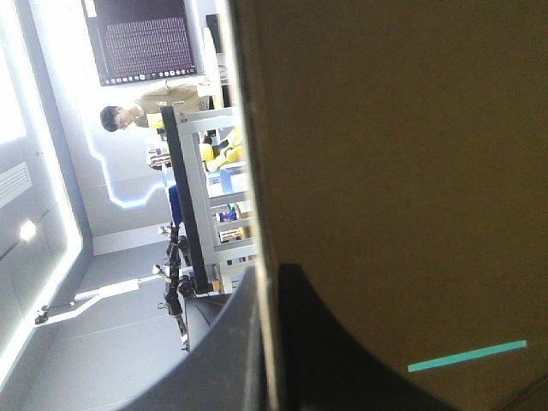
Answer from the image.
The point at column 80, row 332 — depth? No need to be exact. 12 feet from the camera.
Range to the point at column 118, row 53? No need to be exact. The point at column 118, row 53 sits about 15 feet away.
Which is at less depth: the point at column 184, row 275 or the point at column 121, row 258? The nearer one is the point at column 184, row 275.
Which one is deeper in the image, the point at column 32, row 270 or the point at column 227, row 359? That's the point at column 32, row 270.
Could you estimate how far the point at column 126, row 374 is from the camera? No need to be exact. 11 feet from the camera.
